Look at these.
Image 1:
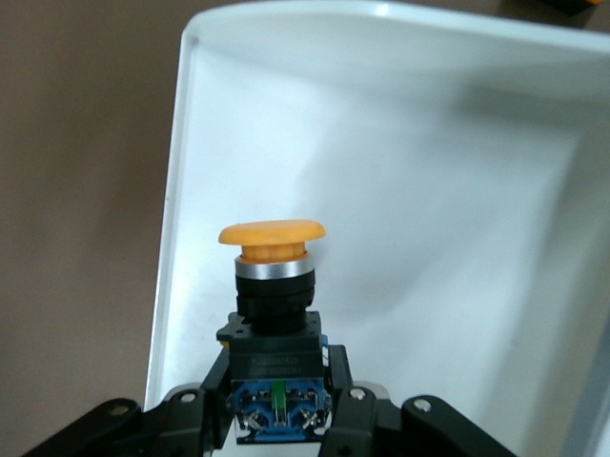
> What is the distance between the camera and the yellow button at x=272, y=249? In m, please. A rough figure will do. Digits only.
0.13
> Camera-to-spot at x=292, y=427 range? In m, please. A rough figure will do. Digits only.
0.13
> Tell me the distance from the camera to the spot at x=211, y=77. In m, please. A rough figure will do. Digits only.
0.21
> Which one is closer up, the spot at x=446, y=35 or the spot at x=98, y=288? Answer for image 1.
spot at x=446, y=35
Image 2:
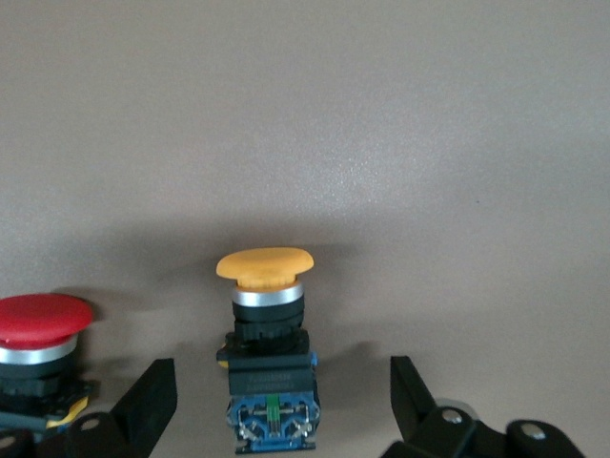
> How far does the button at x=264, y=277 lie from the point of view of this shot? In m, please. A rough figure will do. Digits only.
0.15
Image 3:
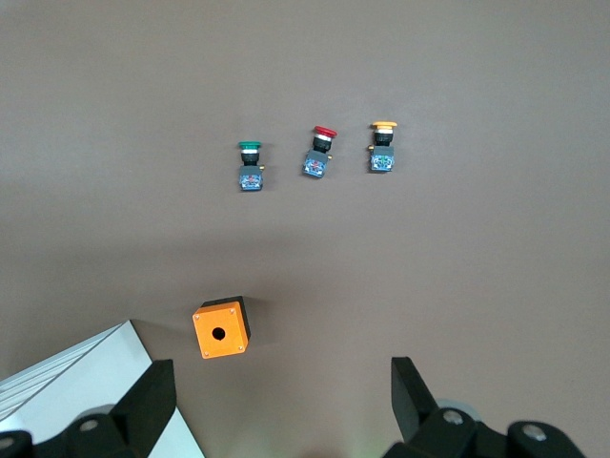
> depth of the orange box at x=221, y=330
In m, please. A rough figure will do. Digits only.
0.61
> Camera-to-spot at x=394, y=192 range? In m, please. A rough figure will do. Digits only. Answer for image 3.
0.62
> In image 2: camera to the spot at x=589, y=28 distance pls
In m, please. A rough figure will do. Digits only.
0.17
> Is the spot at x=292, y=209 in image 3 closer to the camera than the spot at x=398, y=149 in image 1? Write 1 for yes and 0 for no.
0
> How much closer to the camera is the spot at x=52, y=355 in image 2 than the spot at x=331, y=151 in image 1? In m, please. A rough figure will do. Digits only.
0.07
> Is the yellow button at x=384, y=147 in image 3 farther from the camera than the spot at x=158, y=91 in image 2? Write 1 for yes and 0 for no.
1
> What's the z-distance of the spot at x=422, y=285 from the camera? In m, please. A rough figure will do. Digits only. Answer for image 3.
0.64
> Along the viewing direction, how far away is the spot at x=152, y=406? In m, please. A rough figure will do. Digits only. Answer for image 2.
0.13
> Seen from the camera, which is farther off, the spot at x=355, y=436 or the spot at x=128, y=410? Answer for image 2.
spot at x=355, y=436
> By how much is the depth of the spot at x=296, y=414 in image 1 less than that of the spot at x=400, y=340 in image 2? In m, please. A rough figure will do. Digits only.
0.04
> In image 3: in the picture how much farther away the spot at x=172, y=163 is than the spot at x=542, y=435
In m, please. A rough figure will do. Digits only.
0.53
